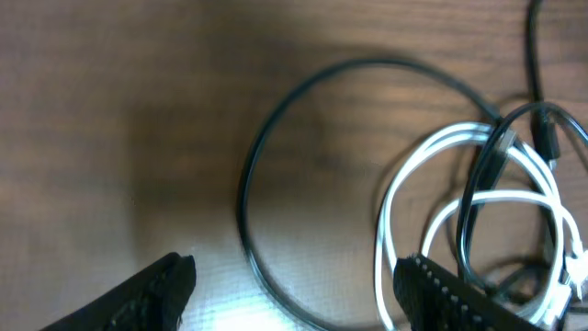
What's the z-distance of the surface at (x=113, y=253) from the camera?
About 12.2 centimeters.
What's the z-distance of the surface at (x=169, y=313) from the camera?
About 8.5 centimeters.
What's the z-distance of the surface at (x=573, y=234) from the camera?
About 17.5 centimeters.
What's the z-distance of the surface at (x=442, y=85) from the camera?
About 16.1 centimeters.
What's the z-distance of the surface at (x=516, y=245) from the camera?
About 17.3 centimeters.
